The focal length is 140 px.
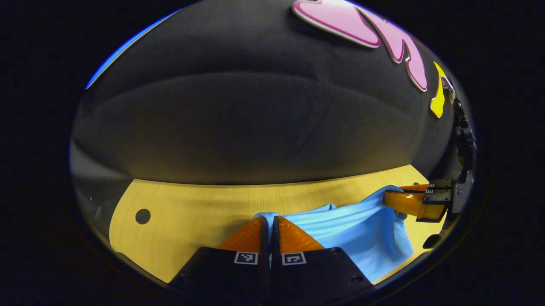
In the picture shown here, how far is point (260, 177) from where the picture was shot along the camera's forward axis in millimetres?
253

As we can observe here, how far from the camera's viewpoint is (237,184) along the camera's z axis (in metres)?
0.282

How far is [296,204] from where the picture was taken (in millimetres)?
263

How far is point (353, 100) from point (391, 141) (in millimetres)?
176

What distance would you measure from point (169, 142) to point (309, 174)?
25.3 cm

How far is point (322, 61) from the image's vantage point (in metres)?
0.089

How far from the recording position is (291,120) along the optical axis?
0.142 m

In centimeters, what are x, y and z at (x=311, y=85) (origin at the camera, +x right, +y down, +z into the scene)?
(3.4, -7.5, 11.0)

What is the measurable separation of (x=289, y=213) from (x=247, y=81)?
0.251 metres

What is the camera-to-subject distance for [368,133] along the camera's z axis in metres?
0.176

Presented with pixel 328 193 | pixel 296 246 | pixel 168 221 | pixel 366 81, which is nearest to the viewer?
pixel 296 246

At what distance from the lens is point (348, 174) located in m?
0.308

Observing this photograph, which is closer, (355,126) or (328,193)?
(355,126)

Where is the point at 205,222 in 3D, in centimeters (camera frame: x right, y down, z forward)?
(-13.1, 14.2, 20.7)

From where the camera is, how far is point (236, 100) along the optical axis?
113mm

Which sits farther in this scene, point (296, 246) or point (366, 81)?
point (366, 81)

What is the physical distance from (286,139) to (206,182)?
0.655ft

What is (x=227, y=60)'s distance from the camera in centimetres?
7.9

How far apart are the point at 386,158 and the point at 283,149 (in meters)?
0.298

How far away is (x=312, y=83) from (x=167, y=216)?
1.146 feet

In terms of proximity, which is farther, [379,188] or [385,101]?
[379,188]

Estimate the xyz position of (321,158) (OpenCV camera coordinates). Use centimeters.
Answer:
(7.5, 0.4, 21.7)

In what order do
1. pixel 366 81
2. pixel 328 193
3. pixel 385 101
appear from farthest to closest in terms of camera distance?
pixel 328 193
pixel 385 101
pixel 366 81
